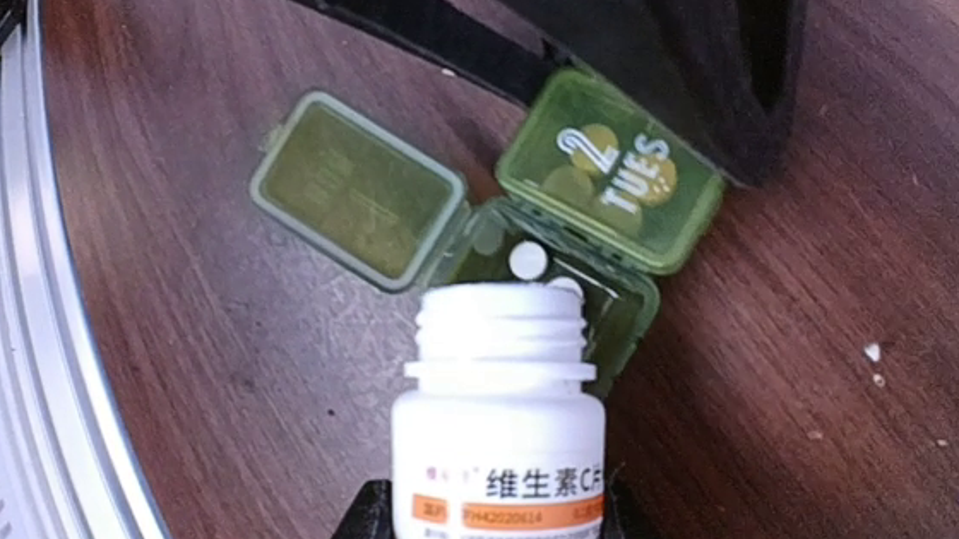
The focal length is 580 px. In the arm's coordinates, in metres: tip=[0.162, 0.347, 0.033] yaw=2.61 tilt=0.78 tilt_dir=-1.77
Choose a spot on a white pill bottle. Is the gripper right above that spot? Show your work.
White pill bottle: pixel (494, 454)
Spot straight below the gripper: (502, 512)
Offset right in the picture ≈ 0.007 m
Offset up in the picture ≈ 0.014 m
Picture right, in the arm's axes = (cos(yaw), sin(yaw)) = (cos(2.61), sin(2.61)) = (-0.862, 0.507)
Picture up, in the arm's axes = (-sin(yaw), cos(yaw)) = (-0.507, -0.862)
Move = offset right × picture right + offset up × picture up = 0.007 × (-0.862, 0.507) + 0.014 × (-0.507, -0.862) = (-0.013, -0.009) m
New position = tip + move = (0.162, 0.347) + (-0.013, -0.009) = (0.149, 0.338) m
Length of the move = √((-0.013)² + (-0.009)²) = 0.016 m
Lined up (within 0.02 m)? 0.016 < 0.02, so yes
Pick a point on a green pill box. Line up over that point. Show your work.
Green pill box: pixel (613, 175)
Spot straight below the gripper: (502, 512)
Offset right in the picture ≈ 0.023 m
Offset up in the picture ≈ 0.059 m
Picture right, in the arm's axes = (cos(yaw), sin(yaw)) = (cos(2.61), sin(2.61)) = (-0.862, 0.507)
Picture up, in the arm's axes = (-sin(yaw), cos(yaw)) = (-0.507, -0.862)
Move = offset right × picture right + offset up × picture up = 0.023 × (-0.862, 0.507) + 0.059 × (-0.507, -0.862) = (-0.050, -0.039) m
New position = tip + move = (0.162, 0.347) + (-0.050, -0.039) = (0.112, 0.308) m
Length of the move = √((-0.050)² + (-0.039)²) = 0.063 m
Lined up to begin with (within 0.02 m)? 0.063 ≥ 0.02, so no
